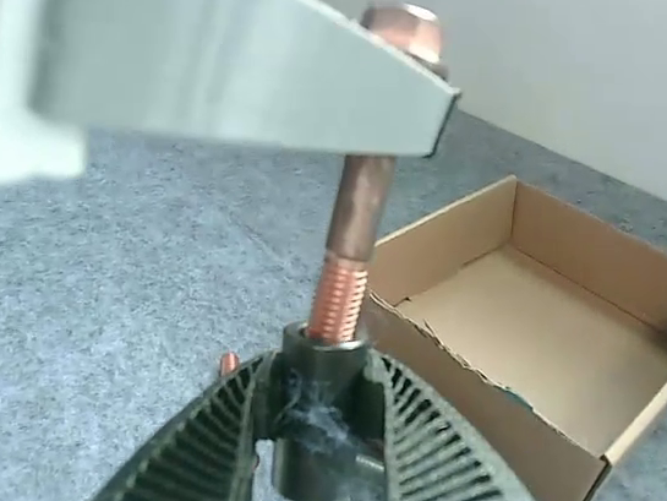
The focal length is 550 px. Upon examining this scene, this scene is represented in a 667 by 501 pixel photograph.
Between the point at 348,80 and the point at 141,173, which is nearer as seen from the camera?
the point at 348,80

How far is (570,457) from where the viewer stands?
210 mm

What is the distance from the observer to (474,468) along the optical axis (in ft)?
0.287

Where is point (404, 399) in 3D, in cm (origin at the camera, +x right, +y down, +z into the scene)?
(1.4, 2.9, 10.6)

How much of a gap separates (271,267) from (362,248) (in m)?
0.253

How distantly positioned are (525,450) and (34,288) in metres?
0.290

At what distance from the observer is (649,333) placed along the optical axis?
319 mm

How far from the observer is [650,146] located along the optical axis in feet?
1.436

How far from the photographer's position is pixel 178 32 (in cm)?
6.4

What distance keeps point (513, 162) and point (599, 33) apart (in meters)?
0.119

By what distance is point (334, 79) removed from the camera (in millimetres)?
82

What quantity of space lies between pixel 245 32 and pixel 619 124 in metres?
0.461

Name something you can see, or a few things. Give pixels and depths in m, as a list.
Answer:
- black sleeve (317, 348): 0.110 m

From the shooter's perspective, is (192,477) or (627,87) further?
(627,87)

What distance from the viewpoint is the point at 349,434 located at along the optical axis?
11.3 cm

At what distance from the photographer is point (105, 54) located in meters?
0.060

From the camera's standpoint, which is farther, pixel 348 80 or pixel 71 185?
pixel 71 185

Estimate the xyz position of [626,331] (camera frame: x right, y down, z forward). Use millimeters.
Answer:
(172, 48, 319)
